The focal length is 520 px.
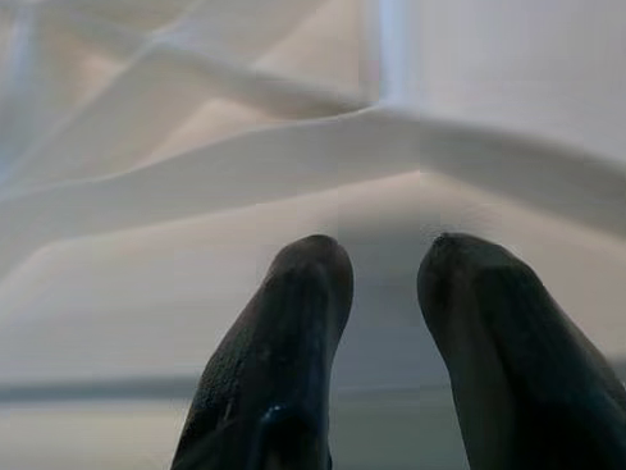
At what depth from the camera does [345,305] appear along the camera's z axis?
88 mm

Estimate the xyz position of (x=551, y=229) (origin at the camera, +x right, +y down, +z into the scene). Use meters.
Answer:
(0.052, -0.001, 0.109)

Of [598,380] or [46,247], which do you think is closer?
[598,380]

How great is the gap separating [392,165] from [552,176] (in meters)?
0.038

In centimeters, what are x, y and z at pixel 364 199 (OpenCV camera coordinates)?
(1.4, -1.0, 13.6)

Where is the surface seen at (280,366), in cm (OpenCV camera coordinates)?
(-0.4, 1.6, 6.4)

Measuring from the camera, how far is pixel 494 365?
0.064 metres

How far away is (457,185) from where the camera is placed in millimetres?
122

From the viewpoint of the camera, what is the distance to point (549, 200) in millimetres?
108

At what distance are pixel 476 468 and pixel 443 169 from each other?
68 mm

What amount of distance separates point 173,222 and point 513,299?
0.119 metres

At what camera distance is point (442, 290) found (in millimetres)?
86

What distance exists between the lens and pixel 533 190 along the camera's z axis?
0.360ft

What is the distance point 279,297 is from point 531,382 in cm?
3.5

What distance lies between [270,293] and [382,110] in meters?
0.063

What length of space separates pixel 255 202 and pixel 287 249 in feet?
0.206

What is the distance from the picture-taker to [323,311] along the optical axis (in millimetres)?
74

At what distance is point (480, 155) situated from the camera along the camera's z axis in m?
0.114

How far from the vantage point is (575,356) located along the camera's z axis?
0.060m
